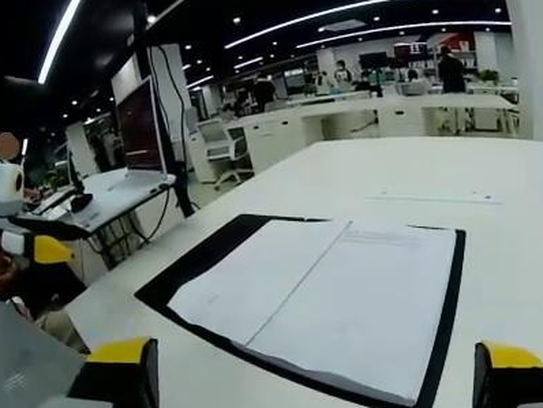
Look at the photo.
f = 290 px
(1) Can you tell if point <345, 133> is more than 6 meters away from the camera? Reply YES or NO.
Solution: NO.
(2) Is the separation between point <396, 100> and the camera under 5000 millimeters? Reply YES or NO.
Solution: YES.
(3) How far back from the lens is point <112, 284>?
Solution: 52.4 centimeters.
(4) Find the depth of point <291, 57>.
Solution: 569.6 centimeters.
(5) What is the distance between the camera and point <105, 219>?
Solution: 55.2 centimeters.
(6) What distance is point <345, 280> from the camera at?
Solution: 35.0 centimeters.
